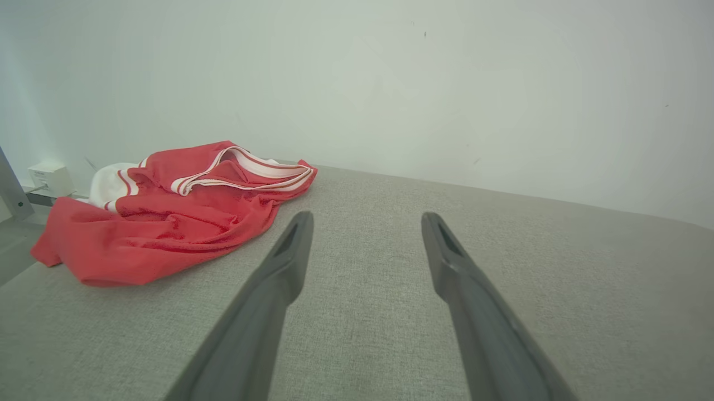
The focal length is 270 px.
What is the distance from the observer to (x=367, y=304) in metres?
0.234

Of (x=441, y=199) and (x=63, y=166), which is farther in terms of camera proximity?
(x=63, y=166)

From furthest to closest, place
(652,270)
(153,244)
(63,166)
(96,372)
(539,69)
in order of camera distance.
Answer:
1. (63,166)
2. (539,69)
3. (652,270)
4. (153,244)
5. (96,372)

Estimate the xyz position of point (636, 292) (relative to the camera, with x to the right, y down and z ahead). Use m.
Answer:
(0.304, 0.087, 0.277)

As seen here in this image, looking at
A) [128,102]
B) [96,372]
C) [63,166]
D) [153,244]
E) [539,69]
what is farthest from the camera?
[63,166]

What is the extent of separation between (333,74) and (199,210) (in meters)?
0.448

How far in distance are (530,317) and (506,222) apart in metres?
0.166

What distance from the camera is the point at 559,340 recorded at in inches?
8.73

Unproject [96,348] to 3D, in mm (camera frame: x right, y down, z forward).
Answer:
(-191, 100, 184)

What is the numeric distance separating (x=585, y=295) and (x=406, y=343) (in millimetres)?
204

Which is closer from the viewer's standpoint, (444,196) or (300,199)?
(300,199)

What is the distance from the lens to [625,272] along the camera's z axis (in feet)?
1.001

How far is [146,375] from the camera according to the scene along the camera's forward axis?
0.176 meters

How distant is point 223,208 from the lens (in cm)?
31.0

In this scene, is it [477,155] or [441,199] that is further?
[477,155]

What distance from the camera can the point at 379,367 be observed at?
0.636 ft

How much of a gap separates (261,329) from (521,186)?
75.7 cm

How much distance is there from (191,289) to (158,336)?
4.4 cm

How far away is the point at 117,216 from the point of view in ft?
0.830

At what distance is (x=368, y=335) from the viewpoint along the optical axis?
0.212 m

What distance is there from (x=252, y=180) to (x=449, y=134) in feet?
1.542

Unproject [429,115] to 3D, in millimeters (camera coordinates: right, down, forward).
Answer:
(165, -223, 613)

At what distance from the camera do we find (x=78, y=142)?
0.709 metres
